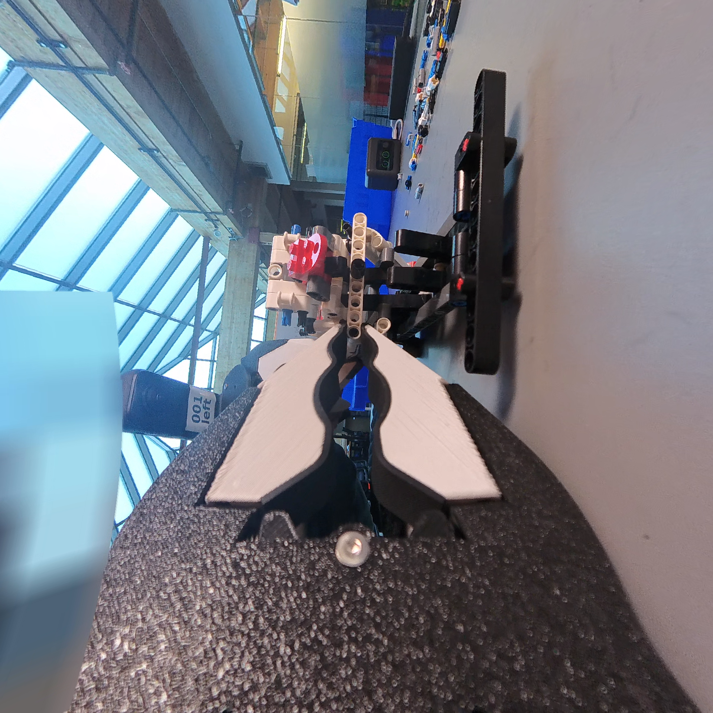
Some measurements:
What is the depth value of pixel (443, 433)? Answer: 79 mm
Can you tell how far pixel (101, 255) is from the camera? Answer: 4695 mm
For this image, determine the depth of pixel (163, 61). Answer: 3585 mm
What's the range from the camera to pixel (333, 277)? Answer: 146 mm
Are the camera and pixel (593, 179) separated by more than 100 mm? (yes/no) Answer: No
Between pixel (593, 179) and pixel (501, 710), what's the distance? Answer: 95 mm
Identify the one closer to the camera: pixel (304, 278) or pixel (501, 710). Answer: Pixel (501, 710)
